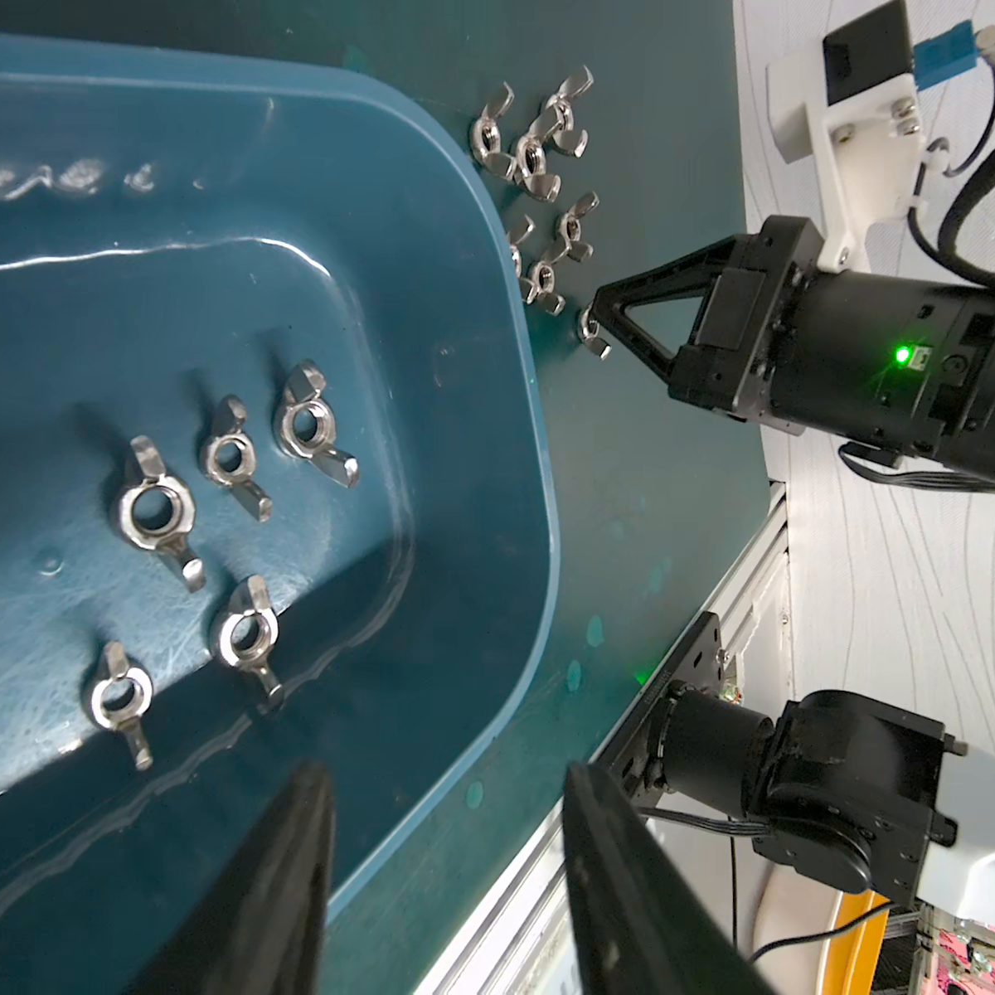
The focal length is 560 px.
1. sideways + vertical offset from gripper axis to the pinched nut @ (594, 337)
Approximately 76 mm to the right and 19 mm up.
2. Would the gripper still be short of the pinched nut @ (594, 337) after advancing 100 mm in the direction it points? Return a boolean.
true
